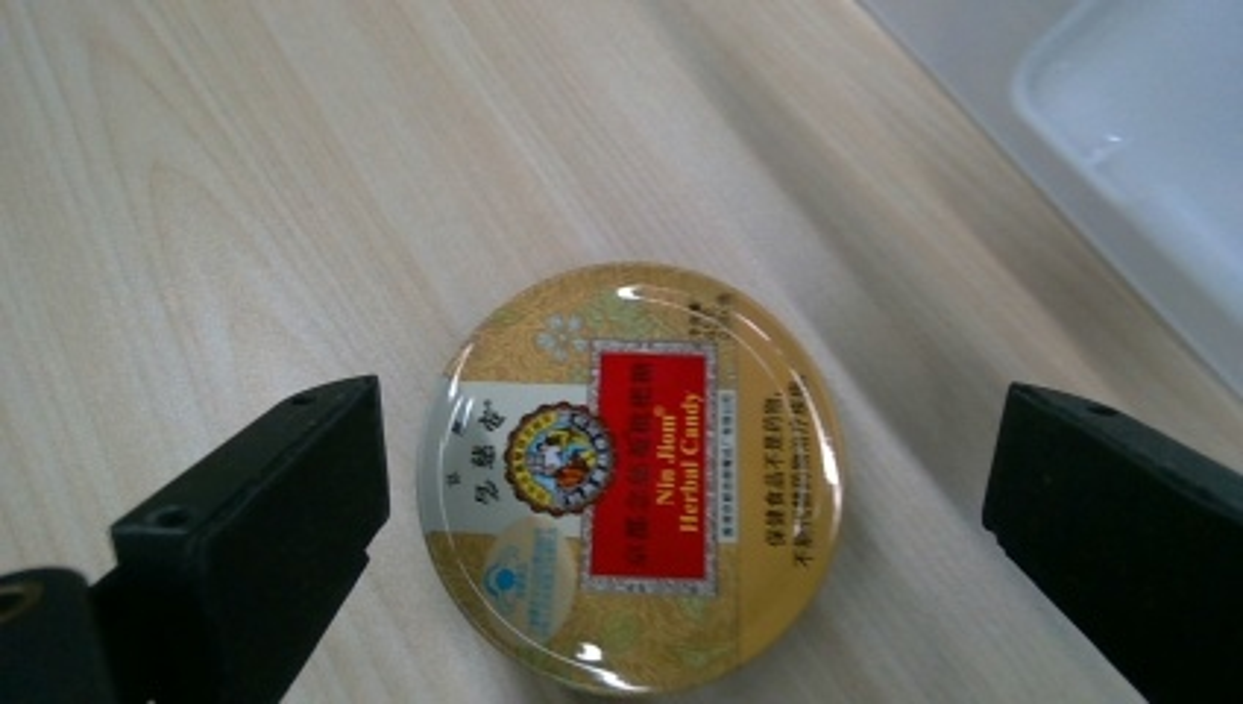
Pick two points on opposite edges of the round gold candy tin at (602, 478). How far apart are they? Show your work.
Actual size: about 6.8 cm
Edge pixels: (417, 478), (839, 478)
Size in pixels = 839 - 417 = 422 px
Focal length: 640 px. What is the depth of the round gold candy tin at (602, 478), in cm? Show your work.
Depth = focal length * actual size / size in pixels = 640 * 6.8 / 422 = 10.3 cm
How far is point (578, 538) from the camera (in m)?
0.100
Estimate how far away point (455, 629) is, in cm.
11.9
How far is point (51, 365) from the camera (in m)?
0.135
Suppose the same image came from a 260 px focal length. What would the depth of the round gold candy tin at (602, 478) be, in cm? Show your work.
Depth = focal length * actual size / size in pixels = 260 * 6.8 / 422 = 4.2 cm
